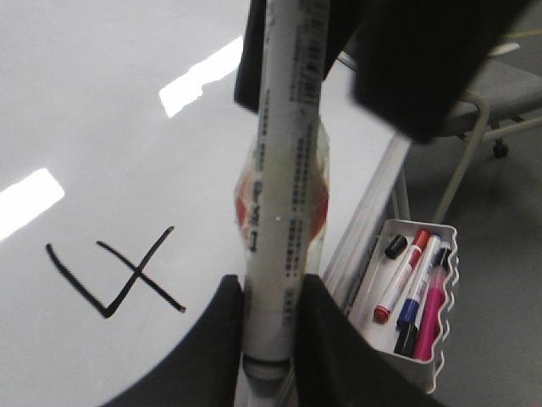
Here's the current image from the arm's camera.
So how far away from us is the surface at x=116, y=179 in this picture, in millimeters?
approx. 239 mm
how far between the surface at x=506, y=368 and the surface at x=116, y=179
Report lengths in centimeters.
approx. 131.3 cm
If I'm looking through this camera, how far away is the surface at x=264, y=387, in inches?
approx. 4.2 in
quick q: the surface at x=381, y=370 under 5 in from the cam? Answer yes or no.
yes
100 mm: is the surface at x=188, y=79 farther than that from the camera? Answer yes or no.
yes
